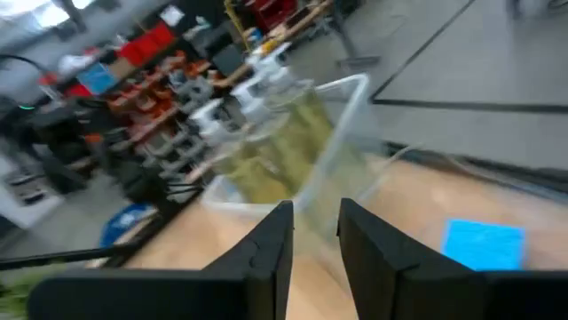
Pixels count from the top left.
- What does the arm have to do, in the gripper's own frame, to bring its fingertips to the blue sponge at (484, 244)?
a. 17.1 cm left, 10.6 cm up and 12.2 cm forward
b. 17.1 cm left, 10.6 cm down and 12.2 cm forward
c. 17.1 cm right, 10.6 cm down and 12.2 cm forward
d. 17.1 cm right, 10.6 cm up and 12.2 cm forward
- c. 17.1 cm right, 10.6 cm down and 12.2 cm forward
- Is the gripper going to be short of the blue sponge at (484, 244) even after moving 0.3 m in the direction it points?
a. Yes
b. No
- b. No
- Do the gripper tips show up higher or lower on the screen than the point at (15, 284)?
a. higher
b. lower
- a. higher
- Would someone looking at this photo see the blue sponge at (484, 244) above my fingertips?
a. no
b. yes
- a. no
